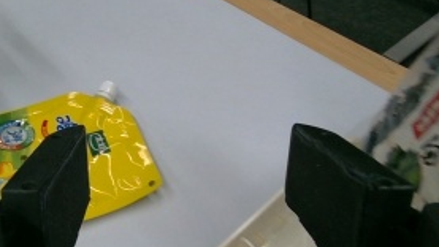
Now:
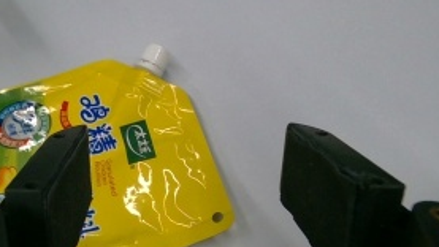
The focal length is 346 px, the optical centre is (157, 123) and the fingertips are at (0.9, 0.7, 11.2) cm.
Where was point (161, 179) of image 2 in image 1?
[113, 164]
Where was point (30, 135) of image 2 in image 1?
[20, 142]
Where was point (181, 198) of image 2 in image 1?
[126, 175]
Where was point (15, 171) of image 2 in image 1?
[11, 166]
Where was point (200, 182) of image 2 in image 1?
[139, 165]
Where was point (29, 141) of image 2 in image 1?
[19, 146]
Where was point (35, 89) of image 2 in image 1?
[22, 112]
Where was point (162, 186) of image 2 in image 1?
[113, 168]
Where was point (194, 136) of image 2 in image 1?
[135, 139]
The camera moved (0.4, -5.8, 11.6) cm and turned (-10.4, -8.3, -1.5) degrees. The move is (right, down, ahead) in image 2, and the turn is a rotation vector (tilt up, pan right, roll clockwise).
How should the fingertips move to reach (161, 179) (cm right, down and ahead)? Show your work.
Match in image 1: (113, 164)
Lens distortion: small
Without the rotation = (113, 164) rotated by (10.4, 8.3, 1.5) degrees = (163, 100)
Parallax in y = 100 - 179 = -79 px
Pixels from centre = 100 - 123 = -23 px
Depth = (focal length · move down - pixels from centre · move ahead) / parallax = (346 · (-5.8) - (-23) · 11.6) / (-79) = (-2006.8 - (-266.8)) / (-79) = -1740 / (-79) = 22.0 cm
Right of the camera = (x - centre x) · depth / focal length = (161 - 157) · 22.0 / 346 = 0.3 cm
Down from the camera = (y - centre y) · depth / focal length = (179 - 123) · 22.0 / 346 = 3.6 cm
Offset = (right, down, depth) - fingertips = (0.3, 3.6, 22.0) - (0.9, 0.7, 11.2) = (-0.6, 2.9, 10.8) cm
Would the fingertips close on that exact spot? no
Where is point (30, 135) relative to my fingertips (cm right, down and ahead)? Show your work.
Match in image 1: (20, 142)
Lens distortion: small
Without the rotation = (20, 142) rotated by (10.4, 8.3, 1.5) degrees = (75, 77)
Parallax in y = 77 - 135 = -58 px
Pixels from centre = 77 - 123 = -46 px
Depth = (focal length · move down - pixels from centre · move ahead) / parallax = (346 · (-5.8) - (-46) · 11.6) / (-58) = (-2006.8 - (-533.6)) / (-58) = -1473.2 / (-58) = 25.4 cm
Right of the camera = (x - centre x) · depth / focal length = (30 - 157) · 25.4 / 346 = -9.3 cm
Down from the camera = (y - centre y) · depth / focal length = (135 - 123) · 25.4 / 346 = 0.9 cm
Offset = (right, down, depth) - fingertips = (-9.3, 0.9, 25.4) - (0.9, 0.7, 11.2) = (-10.2, 0.2, 14.2) cm
Would the fingertips close on that exact spot? no
